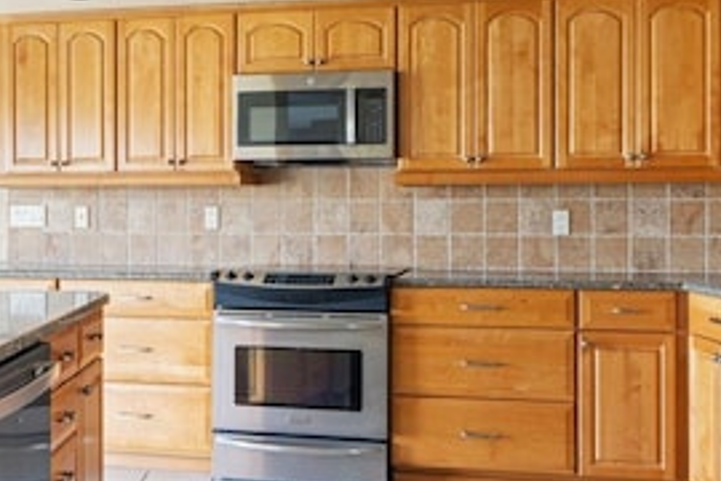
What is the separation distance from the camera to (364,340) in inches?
146

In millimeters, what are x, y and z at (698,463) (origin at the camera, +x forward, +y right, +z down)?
(3460, 1286, 857)

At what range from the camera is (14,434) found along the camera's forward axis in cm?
185

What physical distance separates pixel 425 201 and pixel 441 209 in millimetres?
86

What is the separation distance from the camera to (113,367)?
12.9ft

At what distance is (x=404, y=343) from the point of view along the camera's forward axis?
3745 millimetres

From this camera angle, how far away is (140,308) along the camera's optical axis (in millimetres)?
3923

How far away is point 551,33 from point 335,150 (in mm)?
1070

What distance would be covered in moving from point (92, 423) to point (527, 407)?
1.83m

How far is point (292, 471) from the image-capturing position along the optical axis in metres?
3.76

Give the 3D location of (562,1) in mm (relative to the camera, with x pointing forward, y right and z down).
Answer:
(3884, 864, -1036)

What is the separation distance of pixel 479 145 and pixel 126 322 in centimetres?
178

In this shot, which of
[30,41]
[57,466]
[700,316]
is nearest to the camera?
[57,466]

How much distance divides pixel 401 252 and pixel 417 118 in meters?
0.68

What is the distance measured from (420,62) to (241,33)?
0.86m

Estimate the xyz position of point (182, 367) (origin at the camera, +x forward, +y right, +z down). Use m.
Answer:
(3.91, -0.81, 0.57)

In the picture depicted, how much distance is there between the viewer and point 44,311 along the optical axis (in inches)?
93.2

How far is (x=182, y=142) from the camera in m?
4.14

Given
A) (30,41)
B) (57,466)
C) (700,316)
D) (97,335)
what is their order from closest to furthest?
(57,466) < (97,335) < (700,316) < (30,41)

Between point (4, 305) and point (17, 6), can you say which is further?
point (17, 6)

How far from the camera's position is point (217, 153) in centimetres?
412

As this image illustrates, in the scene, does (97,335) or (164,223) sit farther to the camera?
(164,223)

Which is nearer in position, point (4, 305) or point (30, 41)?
point (4, 305)
